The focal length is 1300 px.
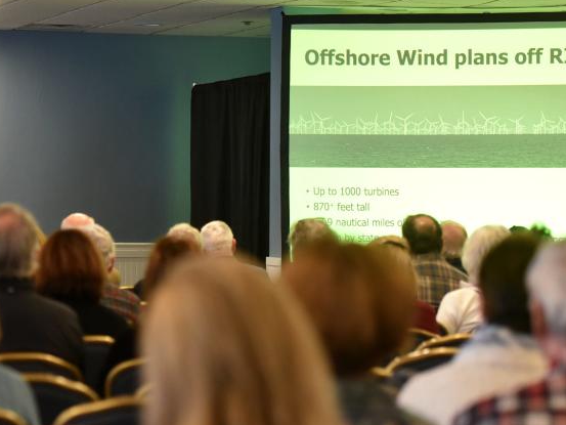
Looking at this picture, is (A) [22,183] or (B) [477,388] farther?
(A) [22,183]

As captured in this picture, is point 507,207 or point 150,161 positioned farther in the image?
point 150,161

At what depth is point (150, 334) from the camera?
151cm

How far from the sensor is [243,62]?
551 inches

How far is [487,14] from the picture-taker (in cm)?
1121

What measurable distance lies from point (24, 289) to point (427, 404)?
2.02 metres

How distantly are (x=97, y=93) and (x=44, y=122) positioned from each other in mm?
639

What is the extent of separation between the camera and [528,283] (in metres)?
2.42

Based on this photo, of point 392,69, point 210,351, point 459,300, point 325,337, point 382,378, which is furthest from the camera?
point 392,69

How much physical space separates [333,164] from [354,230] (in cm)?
61

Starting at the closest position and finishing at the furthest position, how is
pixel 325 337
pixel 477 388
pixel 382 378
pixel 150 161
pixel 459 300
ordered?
pixel 325 337, pixel 477 388, pixel 382 378, pixel 459 300, pixel 150 161

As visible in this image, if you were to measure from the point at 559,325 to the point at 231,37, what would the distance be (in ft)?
38.7

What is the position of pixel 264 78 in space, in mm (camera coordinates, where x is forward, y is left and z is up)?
(12965, 184, 1338)

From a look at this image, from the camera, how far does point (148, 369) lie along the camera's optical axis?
59.6 inches

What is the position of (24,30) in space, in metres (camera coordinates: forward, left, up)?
(13.14, 2.64, 1.86)

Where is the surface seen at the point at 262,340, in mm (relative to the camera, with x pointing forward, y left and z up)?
(1507, 24, -149)

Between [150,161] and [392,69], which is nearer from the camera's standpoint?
[392,69]

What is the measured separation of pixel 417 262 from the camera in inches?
267

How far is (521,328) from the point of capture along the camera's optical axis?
115 inches

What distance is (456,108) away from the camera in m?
11.4

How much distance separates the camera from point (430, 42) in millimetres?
11273

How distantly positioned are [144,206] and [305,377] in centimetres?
1234

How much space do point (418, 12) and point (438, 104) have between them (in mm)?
889
